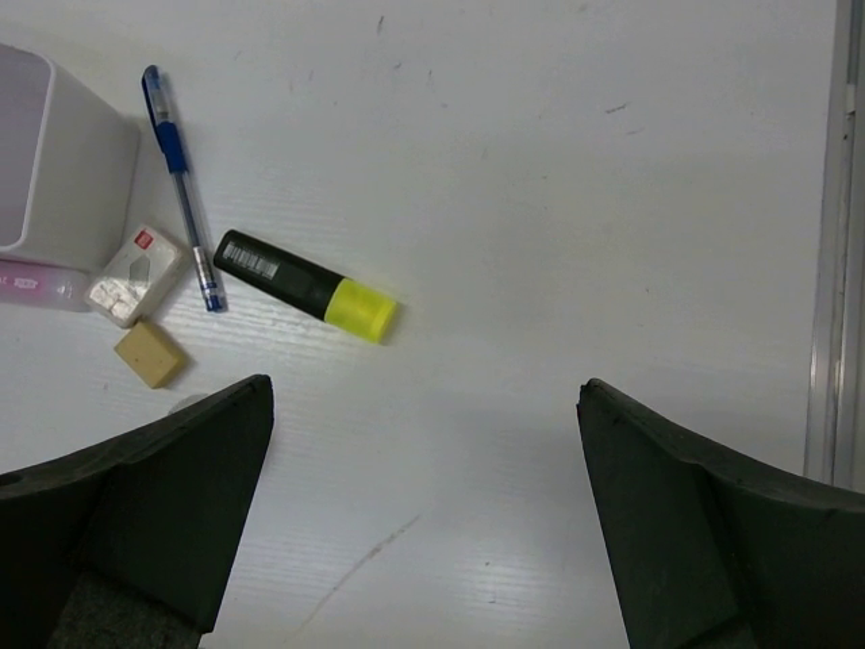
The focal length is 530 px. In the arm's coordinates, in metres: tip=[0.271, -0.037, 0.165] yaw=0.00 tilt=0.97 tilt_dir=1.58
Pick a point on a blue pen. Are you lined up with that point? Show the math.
Blue pen: at (154, 88)
Spot straight below the gripper: (440, 382)
Offset right in the image ≈ -0.166 m
Offset up in the image ≈ 0.170 m
Image right, in the arm's axes = (cos(yaw), sin(yaw)) = (cos(0.00), sin(0.00)) = (1.000, 0.000)
Image up, in the arm's axes = (-sin(yaw), cos(yaw)) = (0.000, 1.000)
Move = offset right × image right + offset up × image up = -0.166 × (1.000, 0.000) + 0.170 × (0.000, 1.000) = (-0.166, 0.170) m
Goal = tip + move = (0.271, -0.037) + (-0.166, 0.170) = (0.105, 0.133) m
Length of the move = √((-0.166)² + 0.170²) = 0.238 m
Lined up (within 0.02 m)? 0.238 ≥ 0.02, so no
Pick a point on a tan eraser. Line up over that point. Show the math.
Tan eraser: at (145, 348)
Spot straight below the gripper: (440, 382)
Offset right in the image ≈ -0.164 m
Offset up in the image ≈ 0.019 m
Image right, in the arm's axes = (cos(yaw), sin(yaw)) = (cos(0.00), sin(0.00)) = (1.000, 0.000)
Image up, in the arm's axes = (-sin(yaw), cos(yaw)) = (0.000, 1.000)
Move = offset right × image right + offset up × image up = -0.164 × (1.000, 0.000) + 0.019 × (0.000, 1.000) = (-0.164, 0.019) m
Goal = tip + move = (0.271, -0.037) + (-0.164, 0.019) = (0.107, -0.018) m
Length of the move = √((-0.164)² + 0.019²) = 0.165 m
Lined up to begin with (within 0.02 m)? 0.165 ≥ 0.02, so no
